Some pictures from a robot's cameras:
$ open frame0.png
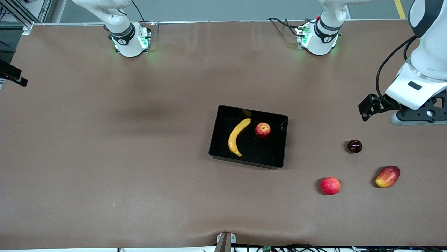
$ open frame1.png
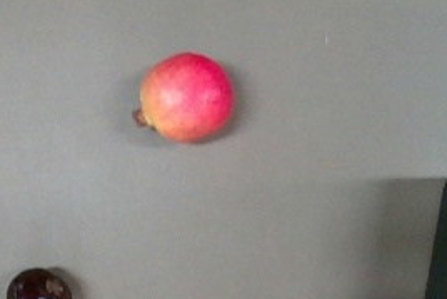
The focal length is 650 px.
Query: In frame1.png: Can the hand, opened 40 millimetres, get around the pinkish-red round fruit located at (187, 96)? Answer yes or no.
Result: No
